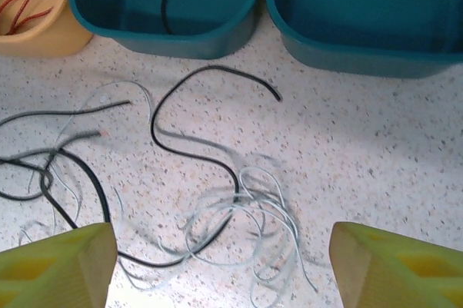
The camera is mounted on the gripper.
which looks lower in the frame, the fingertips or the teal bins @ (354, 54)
the fingertips
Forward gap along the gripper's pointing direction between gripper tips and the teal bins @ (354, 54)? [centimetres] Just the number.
12.7
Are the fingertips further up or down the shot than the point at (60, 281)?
up
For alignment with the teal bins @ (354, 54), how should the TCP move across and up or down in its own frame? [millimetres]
87 right / 28 up
